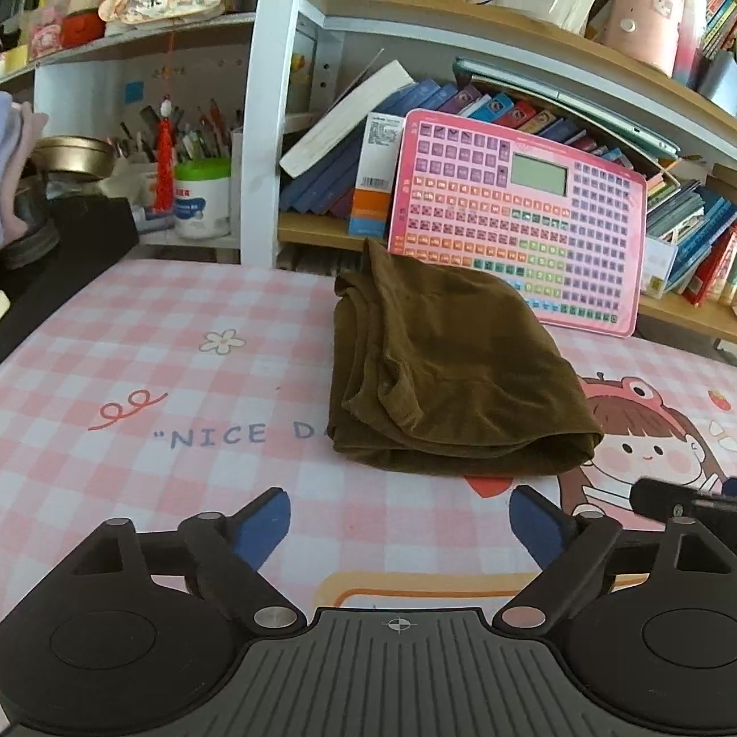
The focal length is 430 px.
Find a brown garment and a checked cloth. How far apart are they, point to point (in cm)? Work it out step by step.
Brown garment: at (444, 368), depth ≈ 28.1 cm
Checked cloth: at (116, 351), depth ≈ 29.8 cm
Gap across the image ≈ 26.8 cm
Depth gap = 29.8 - 28.1 = 1.7 cm
Distance = √(gap across the image² + depth gap²) = √(26.8² + 1.7²) = 26.9 cm
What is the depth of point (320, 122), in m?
0.349
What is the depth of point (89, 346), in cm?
29.5
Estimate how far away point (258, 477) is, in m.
0.235
